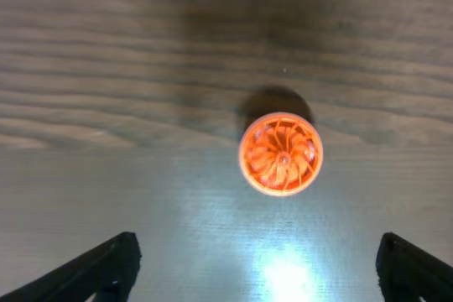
The orange disc closer than 2 inches to the fingertips? Write 1 for yes and 0 for no.
0
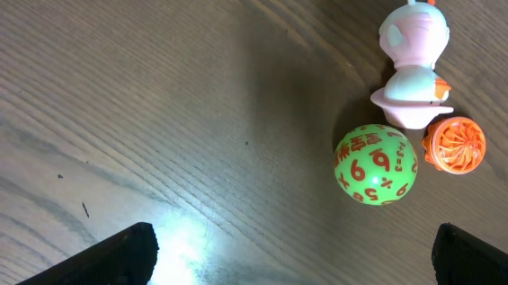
The orange disc closer than 6.9 inches to the fingertips? Write 1 for yes and 0 for no.
0
